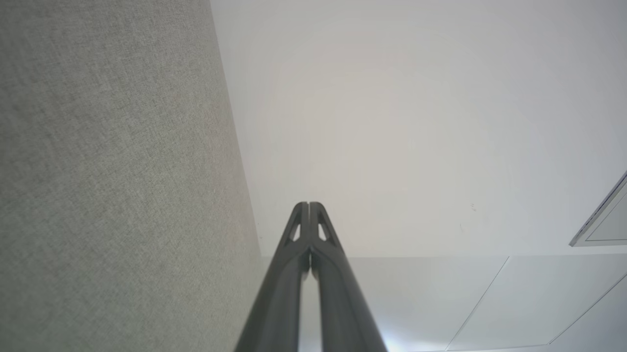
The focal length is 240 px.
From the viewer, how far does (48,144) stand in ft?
0.38

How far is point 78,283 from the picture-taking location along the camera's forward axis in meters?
0.13

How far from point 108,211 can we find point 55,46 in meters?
0.10

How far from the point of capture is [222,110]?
35.9 cm

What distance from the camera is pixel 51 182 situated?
11.8 centimetres

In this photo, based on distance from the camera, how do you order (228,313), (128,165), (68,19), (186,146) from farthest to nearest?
(228,313) > (186,146) > (128,165) > (68,19)

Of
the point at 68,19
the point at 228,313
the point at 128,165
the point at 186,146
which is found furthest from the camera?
the point at 228,313

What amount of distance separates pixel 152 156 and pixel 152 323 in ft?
0.45

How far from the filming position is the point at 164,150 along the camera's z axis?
205mm

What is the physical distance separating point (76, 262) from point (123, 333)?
6.9 centimetres

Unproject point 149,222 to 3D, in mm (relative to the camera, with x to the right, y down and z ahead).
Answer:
(-131, 29, 187)

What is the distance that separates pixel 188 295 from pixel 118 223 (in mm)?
120

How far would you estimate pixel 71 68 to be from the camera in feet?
0.41

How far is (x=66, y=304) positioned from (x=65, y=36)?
14.8 centimetres

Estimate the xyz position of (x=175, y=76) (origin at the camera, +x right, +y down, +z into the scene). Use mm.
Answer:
(-134, -106, 226)

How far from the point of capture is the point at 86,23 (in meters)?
0.13

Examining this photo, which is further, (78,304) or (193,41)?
(193,41)

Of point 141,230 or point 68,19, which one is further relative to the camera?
point 141,230

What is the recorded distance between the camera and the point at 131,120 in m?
0.17

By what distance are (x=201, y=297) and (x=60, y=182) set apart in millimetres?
194

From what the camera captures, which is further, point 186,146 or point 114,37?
point 186,146

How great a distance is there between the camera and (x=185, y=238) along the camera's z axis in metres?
0.24

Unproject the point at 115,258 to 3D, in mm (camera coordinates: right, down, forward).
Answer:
(-135, 49, 157)
